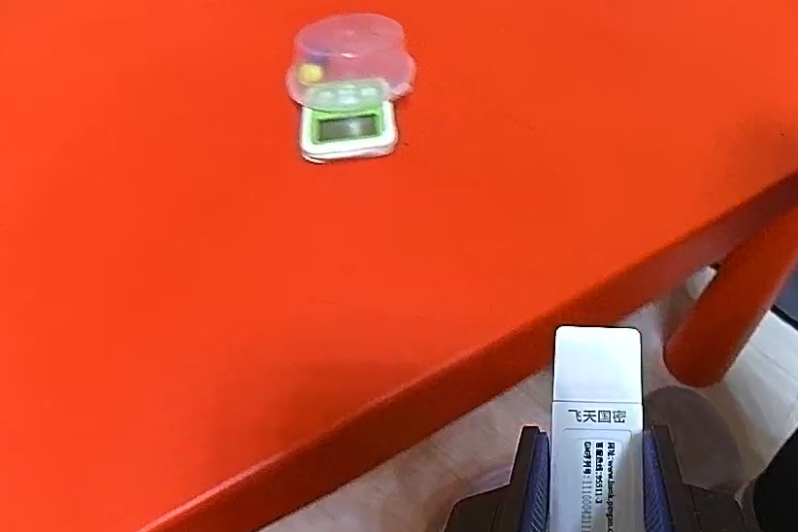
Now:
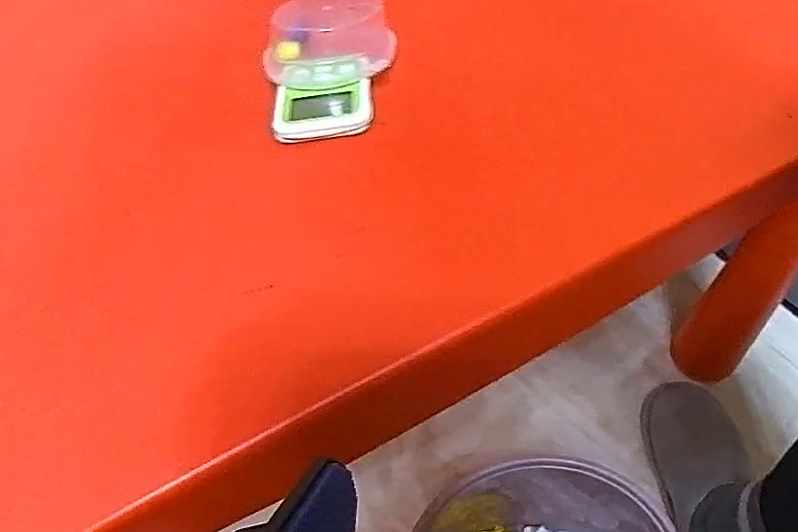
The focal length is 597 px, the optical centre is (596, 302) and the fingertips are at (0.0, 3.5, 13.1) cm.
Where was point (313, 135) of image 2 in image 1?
[341, 155]
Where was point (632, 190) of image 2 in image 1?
[636, 211]
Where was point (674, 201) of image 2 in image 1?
[669, 222]
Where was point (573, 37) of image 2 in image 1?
[577, 61]
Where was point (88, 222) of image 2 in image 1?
[122, 238]
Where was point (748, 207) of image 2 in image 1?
[734, 227]
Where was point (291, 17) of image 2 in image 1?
[314, 41]
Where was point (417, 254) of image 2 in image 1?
[445, 271]
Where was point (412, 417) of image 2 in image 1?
[429, 427]
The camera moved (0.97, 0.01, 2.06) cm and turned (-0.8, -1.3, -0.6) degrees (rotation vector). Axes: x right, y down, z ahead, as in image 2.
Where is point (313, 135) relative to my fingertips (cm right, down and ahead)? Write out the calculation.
Match in image 1: (341, 155)
Lens distortion: too large to triangulate
Depth by eye ≈ 20.6 cm
Right of the camera ≈ -11.0 cm
Down from the camera ≈ -6.5 cm
Offset = (right, down, depth) - fingertips = (-11.0, -6.5, 20.6) - (0.0, 3.5, 13.1) = (-11.0, -10.0, 7.5) cm
Between the fingers? no
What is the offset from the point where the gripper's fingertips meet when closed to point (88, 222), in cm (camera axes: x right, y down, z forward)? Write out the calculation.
Match in image 1: (122, 238)
Lens distortion: too large to triangulate
Depth by eye ≈ 16.7 cm
Right of the camera ≈ -19.6 cm
Down from the camera ≈ -3.1 cm
Offset = (right, down, depth) - fingertips = (-19.6, -3.1, 16.7) - (0.0, 3.5, 13.1) = (-19.6, -6.6, 3.6) cm
Between the fingers? no
